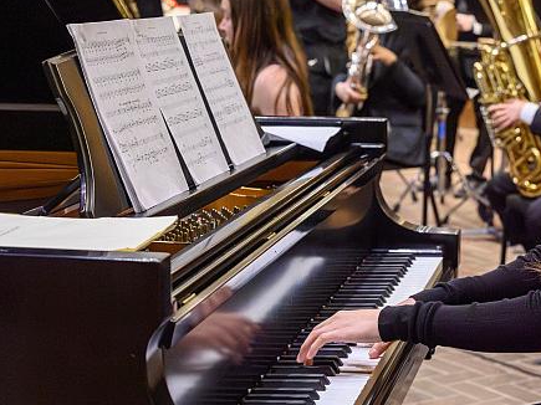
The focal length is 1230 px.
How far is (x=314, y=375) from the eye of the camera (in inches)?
82.7

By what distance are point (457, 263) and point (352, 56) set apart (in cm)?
285

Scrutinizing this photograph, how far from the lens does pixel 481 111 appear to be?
17.3 feet

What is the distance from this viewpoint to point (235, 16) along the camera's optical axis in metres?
4.22

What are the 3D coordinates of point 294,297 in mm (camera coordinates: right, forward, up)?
(45, 2337, -180)

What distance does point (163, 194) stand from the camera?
87.8 inches

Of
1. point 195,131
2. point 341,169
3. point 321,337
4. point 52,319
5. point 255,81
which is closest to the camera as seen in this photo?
point 52,319

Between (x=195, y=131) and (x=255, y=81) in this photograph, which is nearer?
(x=195, y=131)

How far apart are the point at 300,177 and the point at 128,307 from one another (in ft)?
3.67

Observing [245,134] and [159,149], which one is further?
[245,134]

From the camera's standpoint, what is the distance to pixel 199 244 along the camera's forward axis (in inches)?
78.6

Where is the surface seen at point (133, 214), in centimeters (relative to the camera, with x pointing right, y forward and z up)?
(-24, 217, -2)

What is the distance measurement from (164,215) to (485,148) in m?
5.75

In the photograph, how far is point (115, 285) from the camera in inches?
65.2

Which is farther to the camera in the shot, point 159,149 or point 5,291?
point 159,149

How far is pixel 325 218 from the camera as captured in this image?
8.37 feet

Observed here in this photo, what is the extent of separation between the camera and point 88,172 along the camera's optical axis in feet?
7.11

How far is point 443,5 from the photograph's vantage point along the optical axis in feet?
29.1

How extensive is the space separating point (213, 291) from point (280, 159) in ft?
3.19

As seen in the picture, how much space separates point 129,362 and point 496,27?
3.73 metres

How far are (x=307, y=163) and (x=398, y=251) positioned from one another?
320 millimetres

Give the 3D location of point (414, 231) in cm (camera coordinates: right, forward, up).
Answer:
(36, 309, -7)

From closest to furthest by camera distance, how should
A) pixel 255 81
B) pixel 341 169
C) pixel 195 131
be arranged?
pixel 195 131 < pixel 341 169 < pixel 255 81
